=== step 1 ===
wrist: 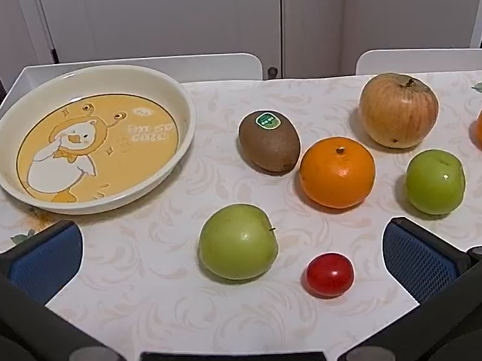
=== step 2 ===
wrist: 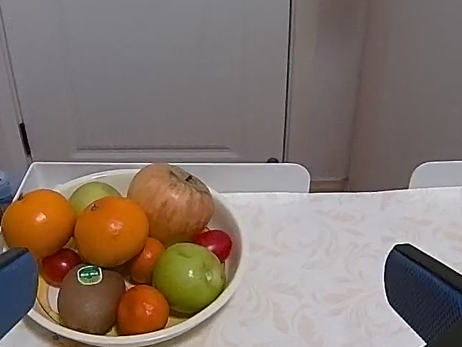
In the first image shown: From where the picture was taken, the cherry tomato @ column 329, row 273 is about 0.30 metres away.
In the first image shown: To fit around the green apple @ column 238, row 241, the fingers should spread 0.05 metres.
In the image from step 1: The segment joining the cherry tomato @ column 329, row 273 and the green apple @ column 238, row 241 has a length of 0.07 metres.
